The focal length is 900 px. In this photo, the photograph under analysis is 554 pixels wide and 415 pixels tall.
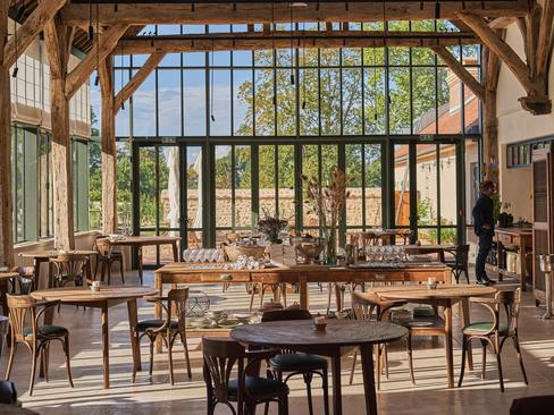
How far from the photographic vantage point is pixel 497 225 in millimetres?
16132

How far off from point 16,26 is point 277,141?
6.62 m

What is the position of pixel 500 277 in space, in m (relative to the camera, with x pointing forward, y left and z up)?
(15.98, -3.98, -1.25)

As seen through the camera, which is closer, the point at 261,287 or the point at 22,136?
the point at 261,287

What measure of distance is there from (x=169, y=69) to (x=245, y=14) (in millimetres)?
6034

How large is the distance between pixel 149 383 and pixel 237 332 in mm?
2578

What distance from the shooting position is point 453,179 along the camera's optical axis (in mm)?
20275

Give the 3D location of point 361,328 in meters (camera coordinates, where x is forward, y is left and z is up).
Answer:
(5.88, -0.55, -0.79)

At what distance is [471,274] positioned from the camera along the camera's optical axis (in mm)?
18104

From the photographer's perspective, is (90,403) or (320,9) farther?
(320,9)

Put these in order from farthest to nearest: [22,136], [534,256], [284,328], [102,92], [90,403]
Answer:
1. [102,92]
2. [22,136]
3. [534,256]
4. [90,403]
5. [284,328]

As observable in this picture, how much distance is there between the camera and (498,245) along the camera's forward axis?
15.9 metres

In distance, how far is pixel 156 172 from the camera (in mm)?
20299

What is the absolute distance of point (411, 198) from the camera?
20.3 meters

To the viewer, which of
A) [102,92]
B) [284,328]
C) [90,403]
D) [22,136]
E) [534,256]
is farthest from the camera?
[102,92]

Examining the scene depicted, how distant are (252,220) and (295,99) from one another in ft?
9.63

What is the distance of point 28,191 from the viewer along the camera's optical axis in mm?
16147

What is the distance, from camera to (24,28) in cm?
1168

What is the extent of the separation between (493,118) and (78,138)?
8845 mm

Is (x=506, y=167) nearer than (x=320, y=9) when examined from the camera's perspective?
No

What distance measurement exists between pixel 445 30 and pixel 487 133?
303cm

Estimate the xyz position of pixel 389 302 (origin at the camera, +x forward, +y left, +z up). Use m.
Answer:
(7.54, -0.95, -0.80)

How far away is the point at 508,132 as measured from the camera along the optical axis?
17848mm
